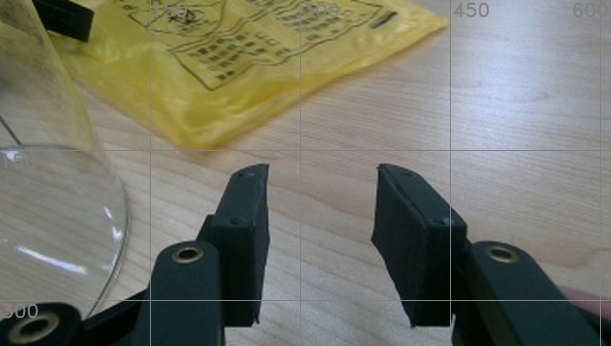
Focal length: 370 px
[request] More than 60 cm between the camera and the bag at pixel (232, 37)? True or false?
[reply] False.
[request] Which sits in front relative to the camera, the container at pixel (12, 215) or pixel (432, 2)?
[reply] container at pixel (12, 215)
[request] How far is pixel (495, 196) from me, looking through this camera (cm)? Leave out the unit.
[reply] 15.9
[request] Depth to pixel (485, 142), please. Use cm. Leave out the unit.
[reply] 18.1
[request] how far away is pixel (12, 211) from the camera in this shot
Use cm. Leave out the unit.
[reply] 16.2
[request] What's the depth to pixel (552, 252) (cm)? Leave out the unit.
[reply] 14.1
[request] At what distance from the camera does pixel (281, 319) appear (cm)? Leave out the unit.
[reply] 12.7
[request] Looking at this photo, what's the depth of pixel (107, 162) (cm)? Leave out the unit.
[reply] 18.1
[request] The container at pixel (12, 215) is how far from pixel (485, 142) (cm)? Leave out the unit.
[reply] 22.4
